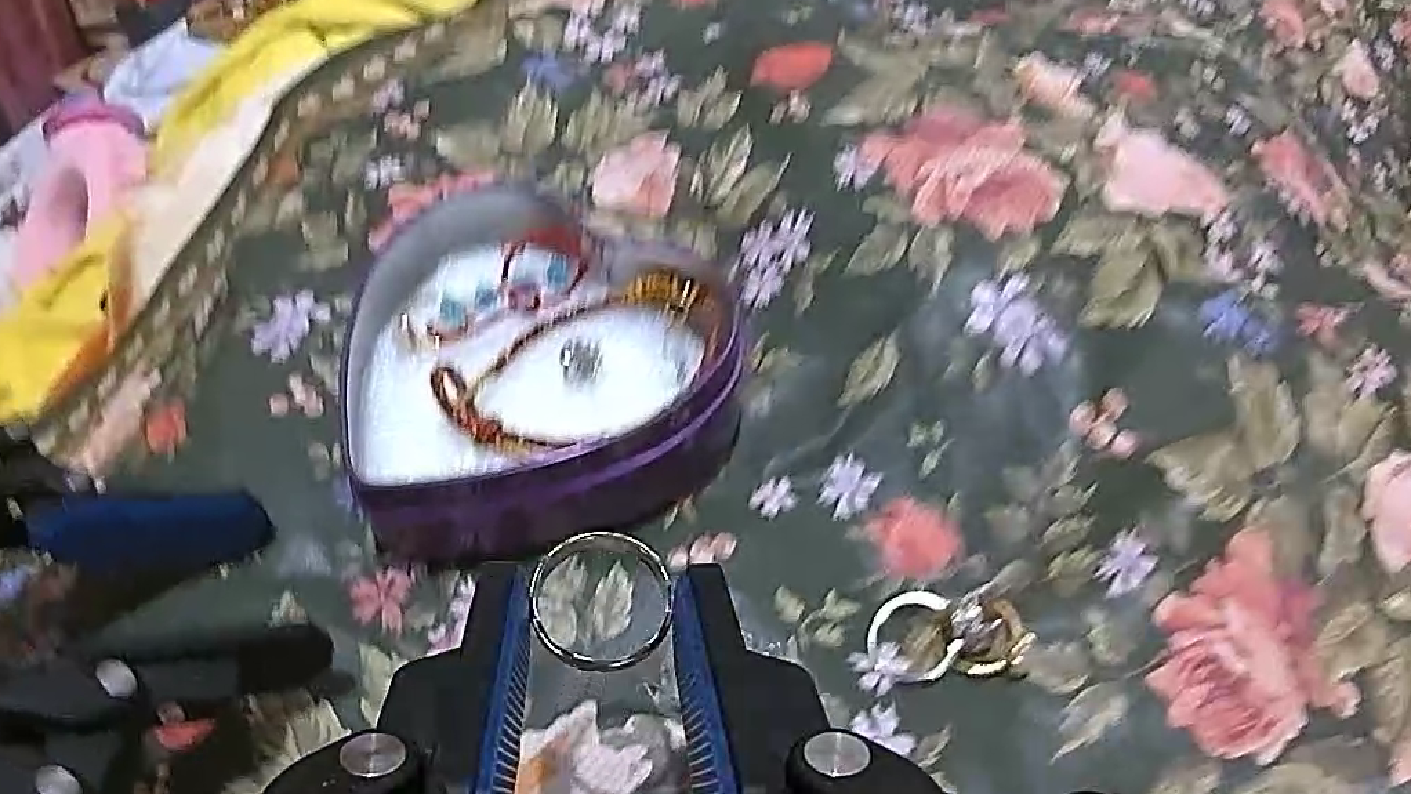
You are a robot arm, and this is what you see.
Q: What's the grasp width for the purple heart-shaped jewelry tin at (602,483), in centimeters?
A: around 9.6 cm
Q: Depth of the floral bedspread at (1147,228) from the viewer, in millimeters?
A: around 210 mm
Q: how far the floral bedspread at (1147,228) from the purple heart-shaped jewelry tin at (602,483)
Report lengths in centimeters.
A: around 17.8 cm
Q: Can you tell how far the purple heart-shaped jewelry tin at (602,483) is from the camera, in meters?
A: around 0.187 m
